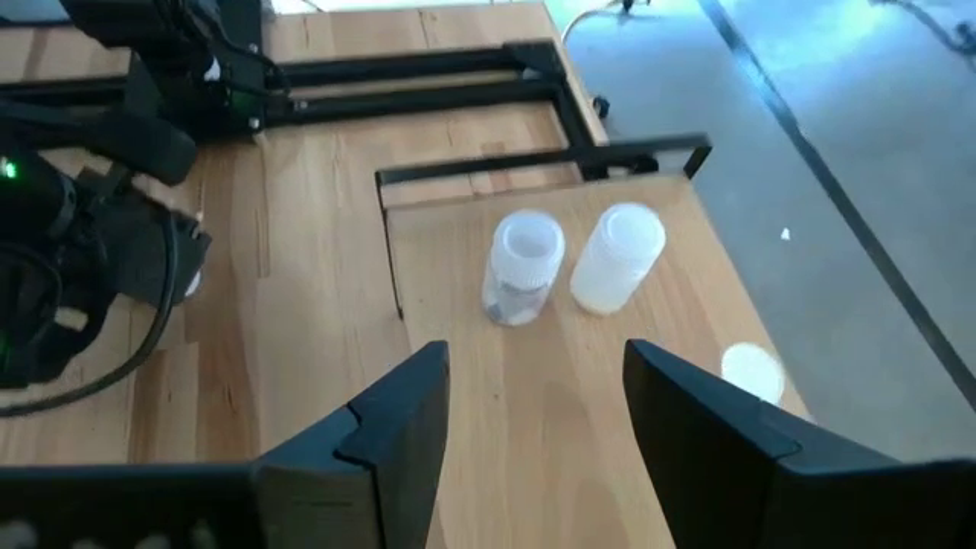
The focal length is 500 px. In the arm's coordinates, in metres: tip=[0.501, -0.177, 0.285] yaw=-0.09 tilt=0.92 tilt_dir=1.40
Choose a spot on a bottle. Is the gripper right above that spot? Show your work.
Bottle: pixel (626, 244)
Where the gripper would land: (491, 472)
Gap right in the picture ~ 0.056 m
Gap up in the picture ~ 0.090 m
Picture right, in the arm's axes = (cos(yaw), sin(yaw)) = (cos(-0.09), sin(-0.09)) = (0.996, -0.090)
Picture up, in the arm's axes = (-sin(yaw), cos(yaw)) = (0.090, 0.996)
Move = gap right * picture right + gap up * picture up = 0.056 * (0.996, -0.090) + 0.090 * (0.090, 0.996) = (0.064, 0.085) m
Goal = tip + move = (0.501, -0.177) + (0.064, 0.085) = (0.565, -0.092) m
Length of the move = sqrt(0.064**2 + 0.085**2) = 0.106 m
Lined up (within 0.02 m)? 0.106 >= 0.02, so no
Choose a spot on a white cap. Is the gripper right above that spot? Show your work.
White cap: pixel (529, 241)
Where the gripper would land: (491, 472)
Gap right in the picture ~ 0.011 m
Gap up in the picture ~ 0.087 m
Picture right, in the arm's axes = (cos(yaw), sin(yaw)) = (cos(-0.09), sin(-0.09)) = (0.996, -0.090)
Picture up, in the arm's axes = (-sin(yaw), cos(yaw)) = (0.090, 0.996)
Move = gap right * picture right + gap up * picture up = 0.011 * (0.996, -0.090) + 0.087 * (0.090, 0.996) = (0.019, 0.086) m
Goal = tip + move = (0.501, -0.177) + (0.019, 0.086) = (0.520, -0.091) m
Length of the move = sqrt(0.019**2 + 0.086**2) = 0.088 m
Lined up (within 0.02 m)? 0.088 >= 0.02, so no
